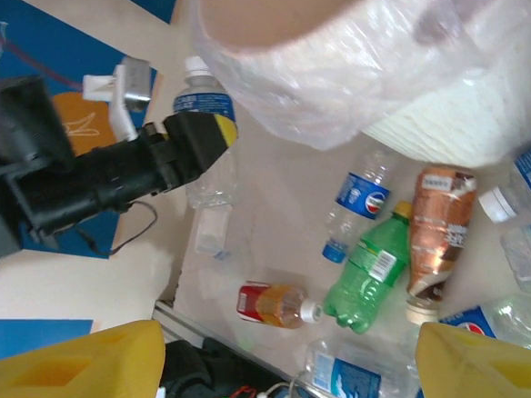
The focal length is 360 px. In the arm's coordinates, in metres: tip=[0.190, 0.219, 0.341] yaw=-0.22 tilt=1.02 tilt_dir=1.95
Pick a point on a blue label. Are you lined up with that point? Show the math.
Blue label: pixel (361, 195)
Where the gripper would land if it went straight down: (521, 333)
Gap right in the picture: about -0.138 m
Gap up in the picture: about 0.155 m
Picture right, in the arm's axes = (cos(yaw), sin(yaw)) = (cos(-0.22), sin(-0.22)) = (0.976, -0.218)
Picture up, in the arm's axes = (-sin(yaw), cos(yaw)) = (0.218, 0.976)
Move = gap right * picture right + gap up * picture up = -0.138 * (0.976, -0.218) + 0.155 * (0.218, 0.976) = (-0.101, 0.181) m
New position = tip + move = (0.190, 0.219) + (-0.101, 0.181) = (0.089, 0.400) m
Length of the move = sqrt((-0.101)^2 + 0.181^2) = 0.207 m
Lined up (within 0.02 m)? 0.207 >= 0.02, so no
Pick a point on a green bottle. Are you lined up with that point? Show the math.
Green bottle: pixel (379, 259)
Where the gripper would land if it went straight down: (521, 333)
Gap right in the picture: about -0.121 m
Gap up in the picture: about 0.077 m
Picture right, in the arm's axes = (cos(yaw), sin(yaw)) = (cos(-0.22), sin(-0.22)) = (0.976, -0.218)
Picture up, in the arm's axes = (-sin(yaw), cos(yaw)) = (0.218, 0.976)
Move = gap right * picture right + gap up * picture up = -0.121 * (0.976, -0.218) + 0.077 * (0.218, 0.976) = (-0.101, 0.102) m
New position = tip + move = (0.190, 0.219) + (-0.101, 0.102) = (0.089, 0.321) m
Length of the move = sqrt((-0.101)^2 + 0.102^2) = 0.144 m
Lined up (within 0.02 m)? 0.144 >= 0.02, so no
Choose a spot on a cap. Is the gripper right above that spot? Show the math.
Cap: pixel (494, 203)
Where the gripper would land if it went straight down: (521, 333)
Gap right in the picture: about -0.002 m
Gap up in the picture: about 0.116 m
Picture right, in the arm's axes = (cos(yaw), sin(yaw)) = (cos(-0.22), sin(-0.22)) = (0.976, -0.218)
Picture up, in the arm's axes = (-sin(yaw), cos(yaw)) = (0.218, 0.976)
Move = gap right * picture right + gap up * picture up = -0.002 * (0.976, -0.218) + 0.116 * (0.218, 0.976) = (0.023, 0.114) m
New position = tip + move = (0.190, 0.219) + (0.023, 0.114) = (0.213, 0.333) m
Length of the move = sqrt(0.023^2 + 0.114^2) = 0.116 m
Lined up (within 0.02 m)? 0.116 >= 0.02, so no
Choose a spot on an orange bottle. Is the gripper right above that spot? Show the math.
Orange bottle: pixel (284, 306)
Where the gripper would land if it went straight down: (521, 333)
Gap right in the picture: about -0.265 m
Gap up in the picture: about 0.031 m
Picture right, in the arm's axes = (cos(yaw), sin(yaw)) = (cos(-0.22), sin(-0.22)) = (0.976, -0.218)
Picture up, in the arm's axes = (-sin(yaw), cos(yaw)) = (0.218, 0.976)
Move = gap right * picture right + gap up * picture up = -0.265 * (0.976, -0.218) + 0.031 * (0.218, 0.976) = (-0.252, 0.088) m
New position = tip + move = (0.190, 0.219) + (-0.252, 0.088) = (-0.062, 0.307) m
Length of the move = sqrt((-0.252)^2 + 0.088^2) = 0.267 m
Lined up (within 0.02 m)? 0.267 >= 0.02, so no
